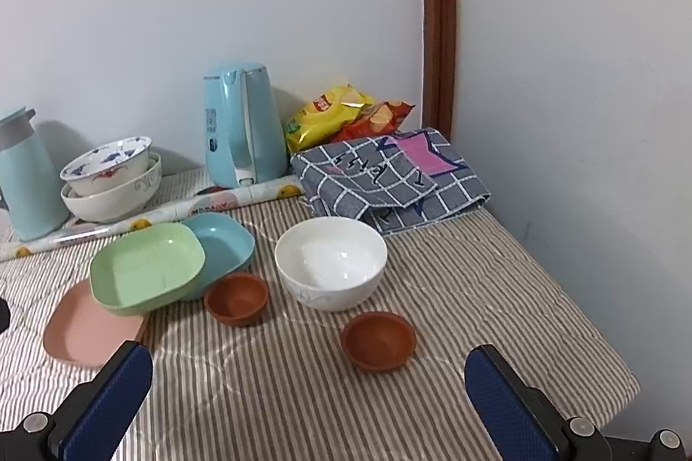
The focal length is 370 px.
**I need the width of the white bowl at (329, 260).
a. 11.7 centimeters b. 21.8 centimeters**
a.

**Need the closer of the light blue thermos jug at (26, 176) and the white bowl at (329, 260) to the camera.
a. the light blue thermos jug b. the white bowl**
b.

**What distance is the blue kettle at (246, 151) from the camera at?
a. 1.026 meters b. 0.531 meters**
b.

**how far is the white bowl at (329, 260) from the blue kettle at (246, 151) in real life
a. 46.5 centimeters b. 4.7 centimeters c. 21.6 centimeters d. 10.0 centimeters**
c.

